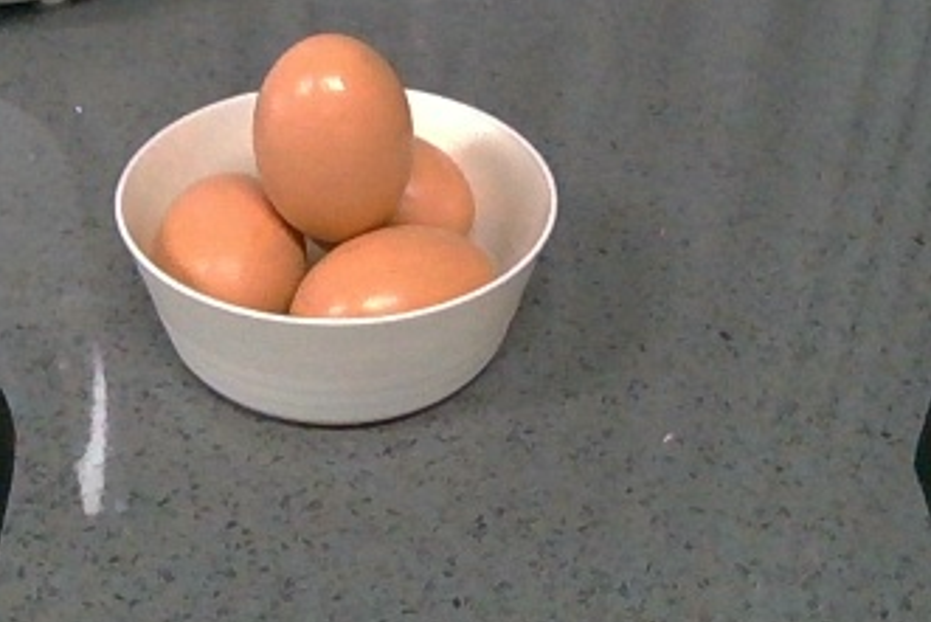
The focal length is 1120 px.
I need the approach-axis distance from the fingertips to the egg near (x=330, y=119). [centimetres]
approximately 17.3 centimetres
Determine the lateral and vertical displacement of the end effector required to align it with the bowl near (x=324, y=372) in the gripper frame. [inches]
left by 0.6 inches, down by 4.3 inches
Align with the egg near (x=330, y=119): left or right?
left
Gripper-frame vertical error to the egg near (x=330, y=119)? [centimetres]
down by 6.2 centimetres
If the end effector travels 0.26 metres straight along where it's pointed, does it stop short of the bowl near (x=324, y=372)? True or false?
false
